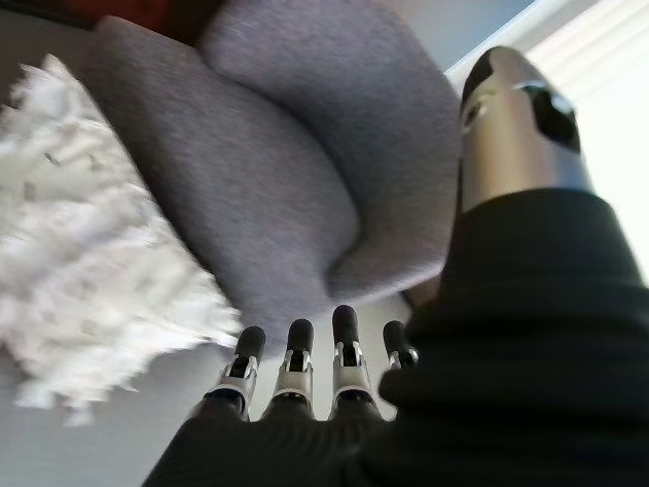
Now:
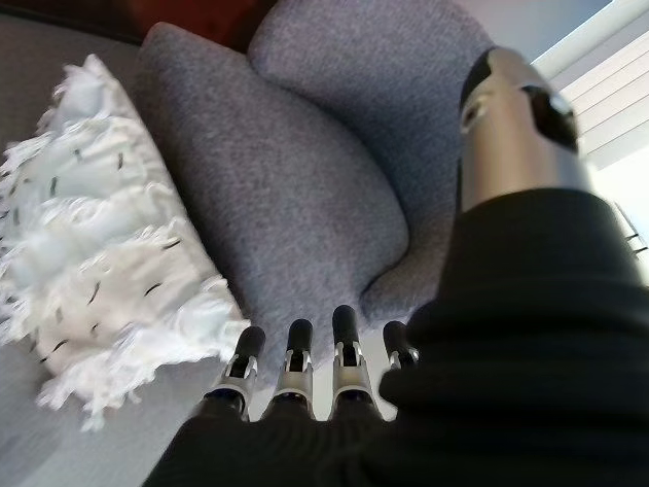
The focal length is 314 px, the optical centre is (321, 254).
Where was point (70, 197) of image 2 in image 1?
[47, 201]
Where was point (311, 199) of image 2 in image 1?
[275, 193]
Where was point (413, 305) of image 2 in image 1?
[372, 282]
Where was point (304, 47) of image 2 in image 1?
[257, 46]
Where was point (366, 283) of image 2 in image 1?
[329, 268]
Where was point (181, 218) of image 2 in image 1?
[159, 217]
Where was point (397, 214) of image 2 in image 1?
[348, 203]
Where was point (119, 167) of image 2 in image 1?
[93, 169]
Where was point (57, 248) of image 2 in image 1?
[36, 253]
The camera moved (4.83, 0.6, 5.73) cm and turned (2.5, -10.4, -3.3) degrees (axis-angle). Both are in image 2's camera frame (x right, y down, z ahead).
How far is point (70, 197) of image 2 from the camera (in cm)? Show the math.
Same point in image 1: (47, 201)
Lens distortion: small
With the camera's turn undone = (47, 201) rotated by (-2.5, 10.4, 3.3) degrees = (138, 209)
Disparity in x = 138 - 70 = 68 px
Pixels from centre = 138 - 321 = -183 px
Depth = (focal length * move right - pixels from centre * move ahead) / disparity = (314 * 4.83 - (-183) * 5.73) / 68 = (1516.62 - (-1048.59)) / 68 = 2565.21 / 68 = 37.7 cm
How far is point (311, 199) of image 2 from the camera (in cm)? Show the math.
Same point in image 1: (275, 193)
Lens distortion: small
With the camera's turn undone = (275, 193) rotated by (-2.5, 10.4, 3.3) degrees = (336, 207)
Disparity in x = 336 - 311 = 25 px
Pixels from centre = 336 - 321 = 15 px
Depth = (focal length * move right - pixels from centre * move ahead) / disparity = (314 * 4.83 - 15 * 5.73) / 25 = (1516.62 - 85.95) / 25 = 1430.67 / 25 = 57.2 cm
